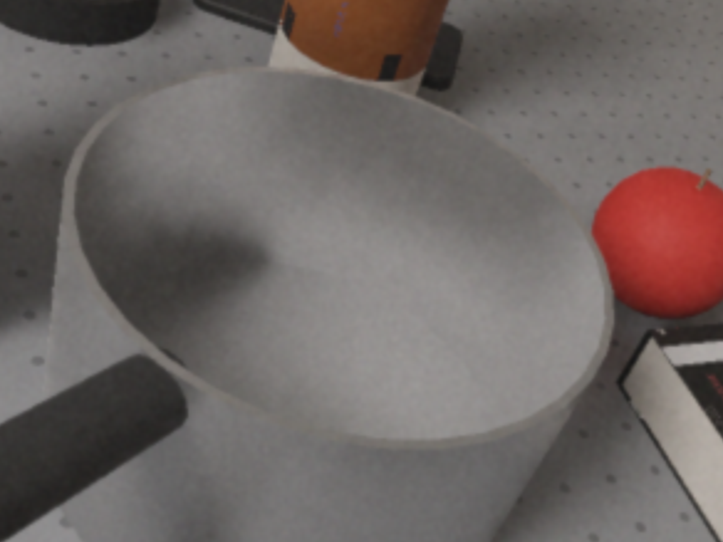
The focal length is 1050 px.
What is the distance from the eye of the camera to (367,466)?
0.874 ft

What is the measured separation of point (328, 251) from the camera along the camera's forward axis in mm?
435

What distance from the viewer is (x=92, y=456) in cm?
24.0

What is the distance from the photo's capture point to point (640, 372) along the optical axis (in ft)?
1.421

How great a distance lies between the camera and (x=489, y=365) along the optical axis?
40.9 cm

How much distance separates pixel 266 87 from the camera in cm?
37.8

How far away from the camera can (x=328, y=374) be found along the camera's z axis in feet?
1.316

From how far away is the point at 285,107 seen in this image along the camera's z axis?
1.272ft

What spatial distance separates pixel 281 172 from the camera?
1.337 ft

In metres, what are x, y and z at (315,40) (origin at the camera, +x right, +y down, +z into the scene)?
(-0.021, -0.108, 0.489)
